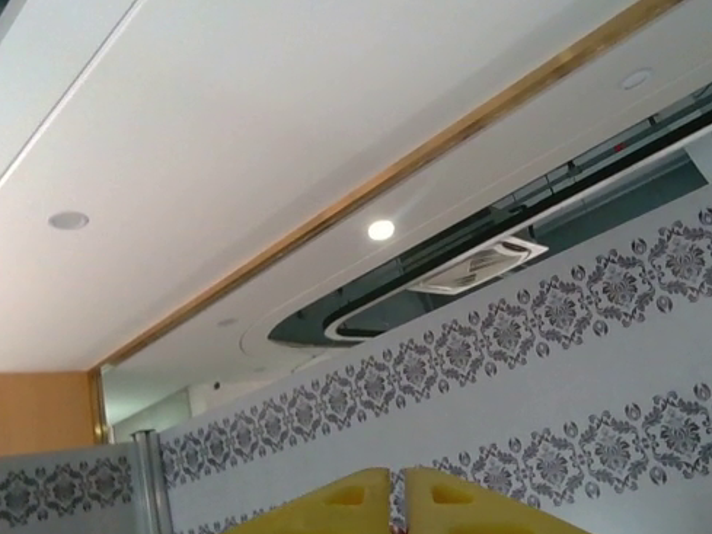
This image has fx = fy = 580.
Q: Range to the spot at 70,256?
A: 250 cm
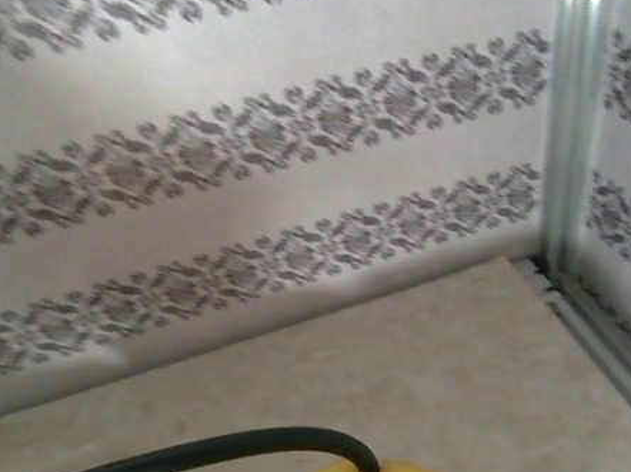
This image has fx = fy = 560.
Q: Range to the spot at 27,354?
A: 55 cm
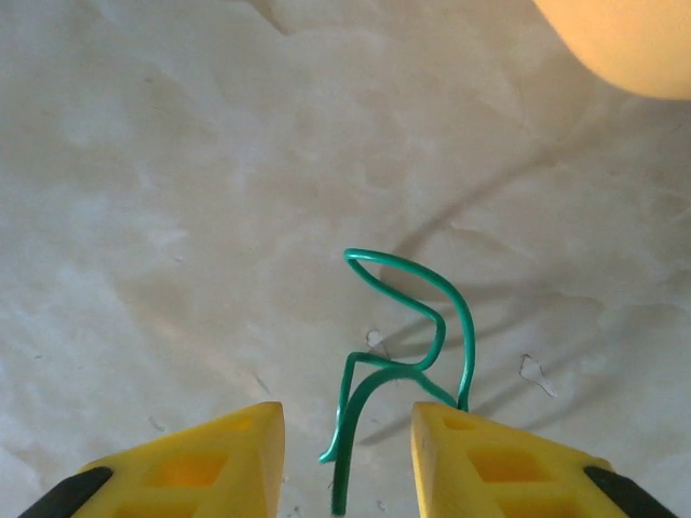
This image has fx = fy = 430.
Q: Range to the spot at 483,268?
A: 14 cm
